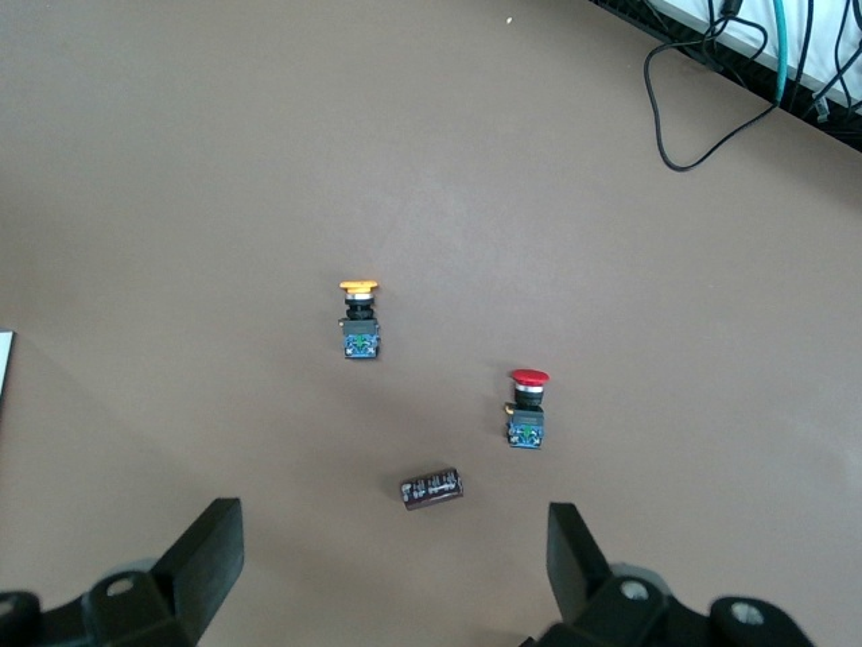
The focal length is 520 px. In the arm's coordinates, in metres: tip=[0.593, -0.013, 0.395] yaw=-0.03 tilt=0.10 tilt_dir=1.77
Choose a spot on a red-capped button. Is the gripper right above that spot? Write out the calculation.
Red-capped button: pixel (525, 376)
Where the gripper would land: (429, 373)
Gap right in the picture ≈ 0.101 m
Gap up in the picture ≈ -0.003 m
Picture right, in the arm's axes = (cos(yaw), sin(yaw)) = (cos(-0.03), sin(-0.03)) = (1.000, -0.030)
Picture up, in the arm's axes = (-sin(yaw), cos(yaw)) = (0.030, 1.000)
Move = gap right × picture right + gap up × picture up = 0.101 × (1.000, -0.030) + (-0.003) × (0.030, 1.000) = (0.101, -0.006) m
Goal = tip + move = (0.593, -0.013) + (0.101, -0.006) = (0.694, -0.019) m
Length of the move = √(0.101² + (-0.006)²) = 0.101 m
Lined up (within 0.02 m)? 0.101 ≥ 0.02, so no
